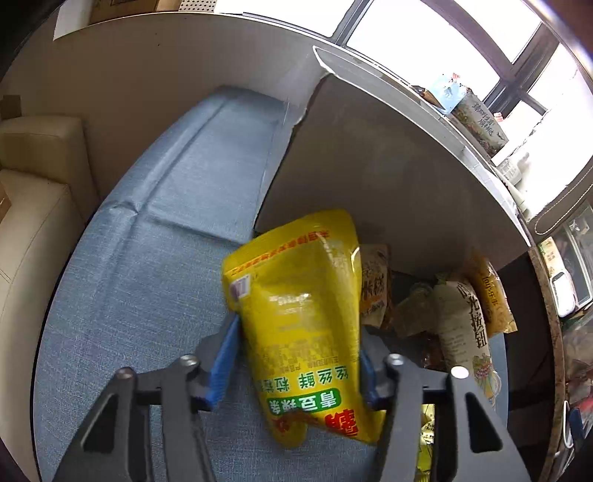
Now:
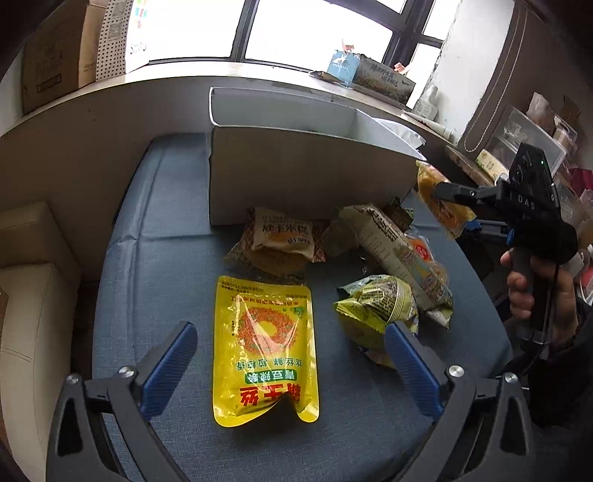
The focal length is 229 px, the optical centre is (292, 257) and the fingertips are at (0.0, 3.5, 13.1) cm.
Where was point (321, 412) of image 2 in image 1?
out of view
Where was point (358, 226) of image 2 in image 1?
[447, 311]
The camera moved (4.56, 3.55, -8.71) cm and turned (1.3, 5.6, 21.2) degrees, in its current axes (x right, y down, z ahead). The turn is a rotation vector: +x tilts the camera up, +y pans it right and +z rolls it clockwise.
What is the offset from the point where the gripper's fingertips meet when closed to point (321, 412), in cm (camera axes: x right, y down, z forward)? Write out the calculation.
In image 1: out of view, so can't triangulate
Estimated depth ≈ 15.6 cm
Right of the camera ≈ 2.4 cm
Down from the camera ≈ 12.8 cm
Offset = (right, down, depth) - fingertips = (2.4, 12.8, 15.6) - (0.0, 3.5, 13.1) = (2.4, 9.3, 2.5) cm
Between the fingers? no
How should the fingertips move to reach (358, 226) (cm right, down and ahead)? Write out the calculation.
In image 1: (447, 311)
Lens distortion: too large to triangulate
Estimated depth ≈ 24.2 cm
Right of the camera ≈ 7.2 cm
Down from the camera ≈ -3.4 cm
Offset = (right, down, depth) - fingertips = (7.2, -3.4, 24.2) - (0.0, 3.5, 13.1) = (7.2, -6.9, 11.1) cm
Between the fingers? no
